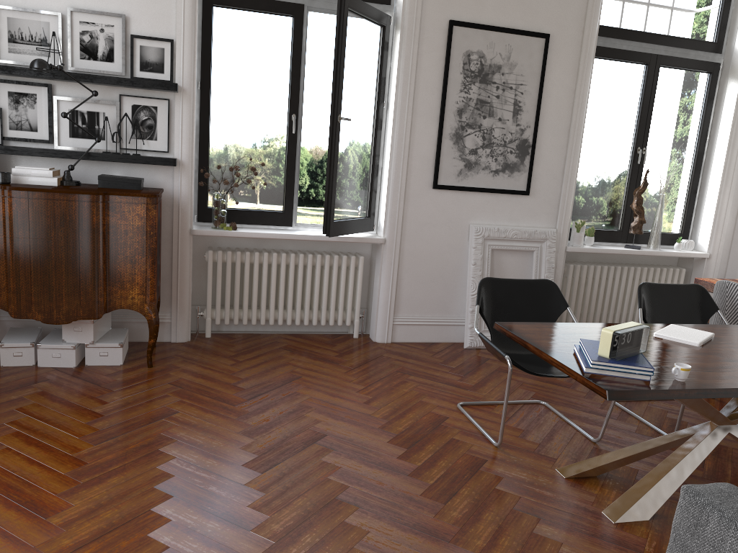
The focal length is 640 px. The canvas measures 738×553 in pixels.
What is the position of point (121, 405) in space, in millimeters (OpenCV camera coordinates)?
(-1471, 682, 3797)

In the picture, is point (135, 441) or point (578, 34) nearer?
point (135, 441)

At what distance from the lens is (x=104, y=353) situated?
4.40 meters

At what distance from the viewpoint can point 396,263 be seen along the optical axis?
211 inches

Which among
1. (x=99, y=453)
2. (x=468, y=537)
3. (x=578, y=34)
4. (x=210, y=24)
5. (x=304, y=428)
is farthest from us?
(x=578, y=34)

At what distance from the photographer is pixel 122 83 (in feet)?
14.5

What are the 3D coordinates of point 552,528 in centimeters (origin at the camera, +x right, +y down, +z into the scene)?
(82, 107, 287)

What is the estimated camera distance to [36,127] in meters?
4.47

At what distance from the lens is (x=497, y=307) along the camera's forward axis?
4.03 metres

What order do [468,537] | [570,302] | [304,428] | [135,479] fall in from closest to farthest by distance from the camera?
[468,537]
[135,479]
[304,428]
[570,302]

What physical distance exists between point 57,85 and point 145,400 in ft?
7.66

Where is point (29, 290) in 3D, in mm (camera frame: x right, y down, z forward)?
(-2161, 1, 4071)

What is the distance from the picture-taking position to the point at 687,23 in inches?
232

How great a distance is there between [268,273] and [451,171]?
178 cm

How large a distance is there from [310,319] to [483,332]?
1505 millimetres

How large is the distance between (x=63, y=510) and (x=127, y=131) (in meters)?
2.87

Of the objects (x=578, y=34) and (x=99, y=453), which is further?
(x=578, y=34)

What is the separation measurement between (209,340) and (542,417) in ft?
8.70

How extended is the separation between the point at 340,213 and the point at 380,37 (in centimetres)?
146

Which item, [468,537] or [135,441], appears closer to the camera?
[468,537]

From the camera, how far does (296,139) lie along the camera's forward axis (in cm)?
521

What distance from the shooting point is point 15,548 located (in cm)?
243

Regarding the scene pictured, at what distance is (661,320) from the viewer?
4.34 meters
